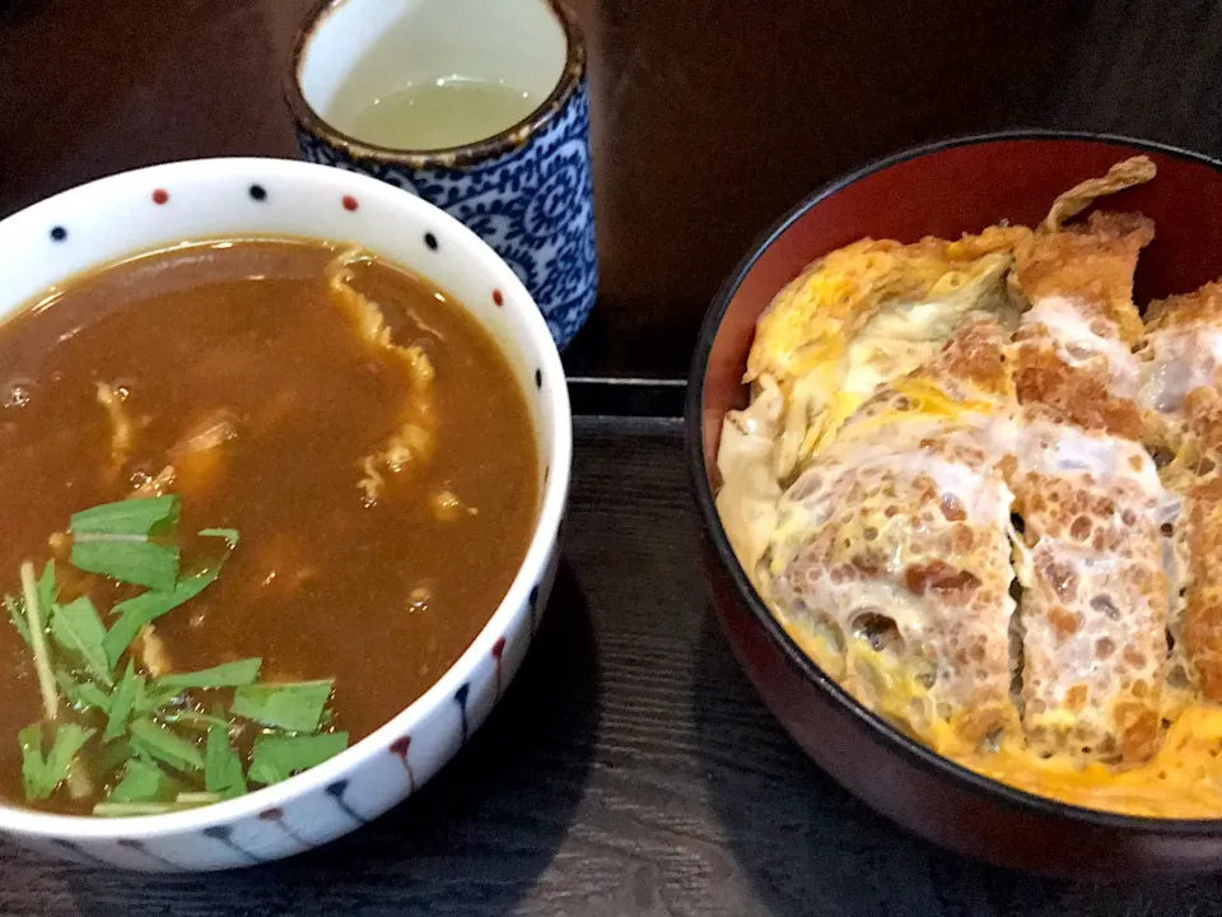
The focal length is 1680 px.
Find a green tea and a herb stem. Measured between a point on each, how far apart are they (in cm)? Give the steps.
Green tea: pixel (442, 113), depth ≈ 49.8 cm
Herb stem: pixel (40, 642), depth ≈ 37.0 cm
Offset in the image plane ≈ 16.1 cm
Depth offset = 49.8 - 37.0 = 12.8 cm
Distance = sqrt(offset in the image plane^2 + depth offset^2) = sqrt(16.1^2 + 12.8^2) = 20.6 cm
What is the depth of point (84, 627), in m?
0.370
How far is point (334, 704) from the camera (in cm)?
36.0
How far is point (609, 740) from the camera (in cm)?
41.8
